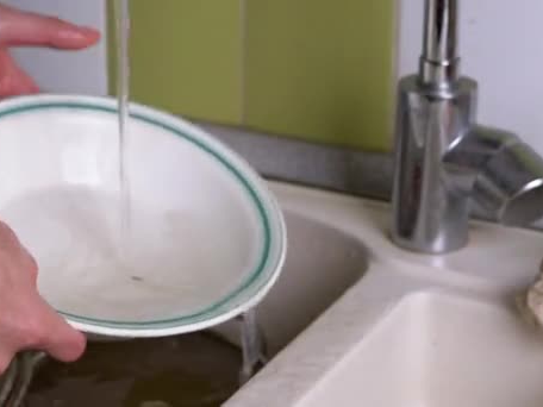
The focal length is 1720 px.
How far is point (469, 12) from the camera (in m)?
1.07
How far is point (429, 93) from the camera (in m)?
1.03
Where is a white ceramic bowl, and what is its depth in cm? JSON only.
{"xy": [80, 210], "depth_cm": 109.4}
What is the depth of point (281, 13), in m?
1.14
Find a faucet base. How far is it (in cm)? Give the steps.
Position in the image: (426, 166)
Opposite edges: (429, 251), (434, 87)
Size in pixels = sqrt((434 - 429)^2 + (251 - 87)^2) = 164 px
Physical size: about 10.0 cm
Distance = focal length * physical size / size in pixels = 1720 * 10.0 / 164 = 104.9 cm
